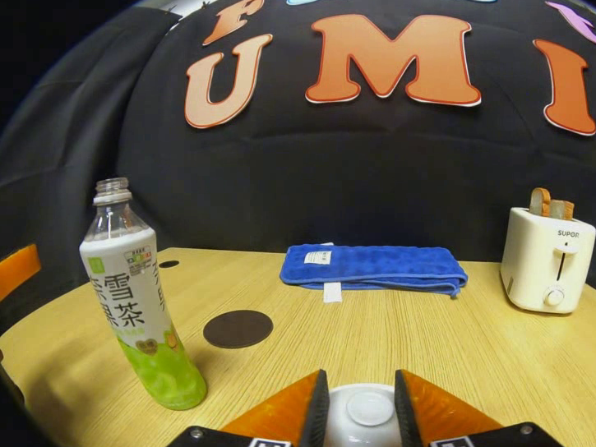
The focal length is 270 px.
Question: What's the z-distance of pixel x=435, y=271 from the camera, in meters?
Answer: Around 0.454 meters.

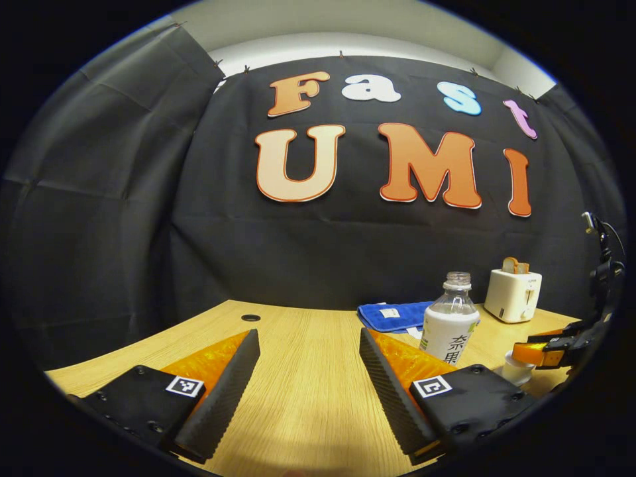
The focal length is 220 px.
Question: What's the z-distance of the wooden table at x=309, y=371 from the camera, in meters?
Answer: Around 0.280 meters.

